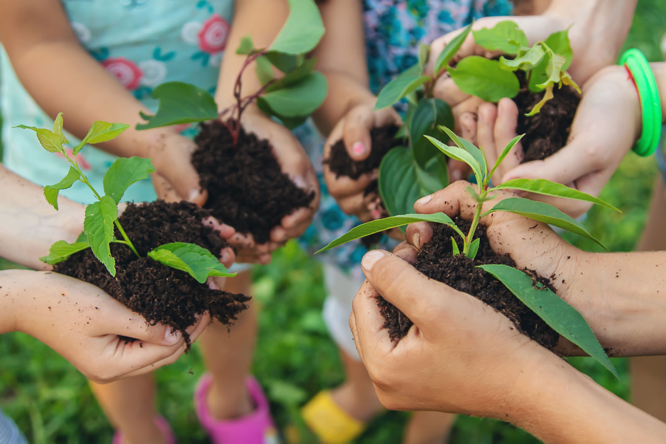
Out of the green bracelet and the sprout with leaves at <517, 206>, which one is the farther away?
green bracelet
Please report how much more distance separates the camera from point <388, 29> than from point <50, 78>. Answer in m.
0.062
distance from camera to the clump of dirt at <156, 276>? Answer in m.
0.304
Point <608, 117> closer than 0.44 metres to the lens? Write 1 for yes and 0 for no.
1
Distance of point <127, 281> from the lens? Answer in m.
0.305
